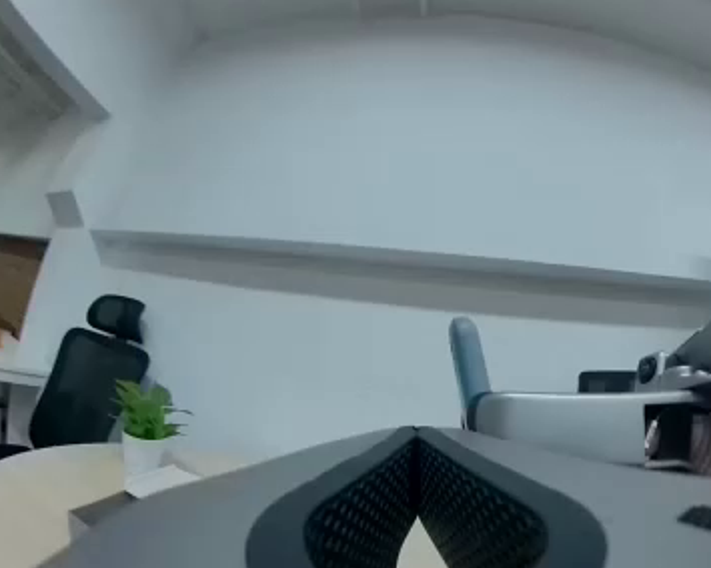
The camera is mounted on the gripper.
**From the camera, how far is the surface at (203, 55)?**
roughly 1.80 m

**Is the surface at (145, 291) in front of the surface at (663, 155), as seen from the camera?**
no

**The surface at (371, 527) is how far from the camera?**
roughly 0.08 m

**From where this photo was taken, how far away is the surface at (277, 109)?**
roughly 1.36 m

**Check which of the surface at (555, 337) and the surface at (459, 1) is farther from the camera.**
the surface at (459, 1)

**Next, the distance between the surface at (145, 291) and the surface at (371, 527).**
roughly 1.69 m

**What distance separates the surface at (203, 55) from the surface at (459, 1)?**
roughly 1.76 m

